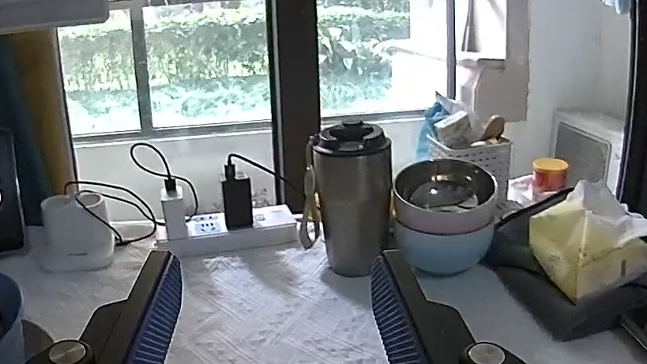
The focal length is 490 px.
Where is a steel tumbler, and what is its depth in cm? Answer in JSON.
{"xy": [352, 201], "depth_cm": 51.3}
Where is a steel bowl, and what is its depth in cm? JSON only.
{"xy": [441, 186], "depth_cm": 53.9}
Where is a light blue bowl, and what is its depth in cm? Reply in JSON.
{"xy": [444, 247], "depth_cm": 47.9}
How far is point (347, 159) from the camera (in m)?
0.501
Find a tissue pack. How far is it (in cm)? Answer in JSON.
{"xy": [585, 247], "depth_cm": 38.9}
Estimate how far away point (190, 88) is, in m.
2.194
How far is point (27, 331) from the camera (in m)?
0.375
